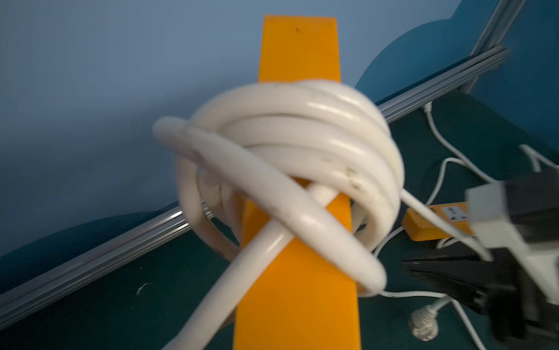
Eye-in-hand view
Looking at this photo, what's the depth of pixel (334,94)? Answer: 2.8 inches
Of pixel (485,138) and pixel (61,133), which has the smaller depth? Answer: Pixel (61,133)
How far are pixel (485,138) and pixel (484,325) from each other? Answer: 15.2 inches
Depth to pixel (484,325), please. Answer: 12.3 inches
